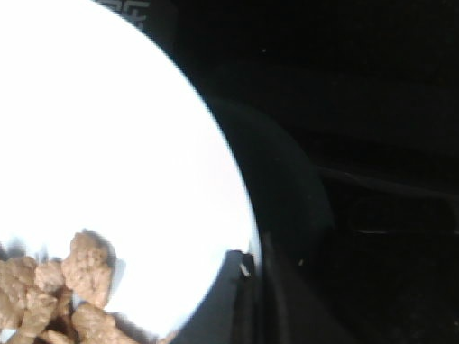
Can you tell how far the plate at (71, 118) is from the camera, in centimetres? 14.4 cm.
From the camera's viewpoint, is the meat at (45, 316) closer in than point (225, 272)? No.
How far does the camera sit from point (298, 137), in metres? 0.171 m.
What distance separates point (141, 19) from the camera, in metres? 0.204 m.
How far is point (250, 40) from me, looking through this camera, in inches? 7.2 in.
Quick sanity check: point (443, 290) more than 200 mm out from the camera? No.
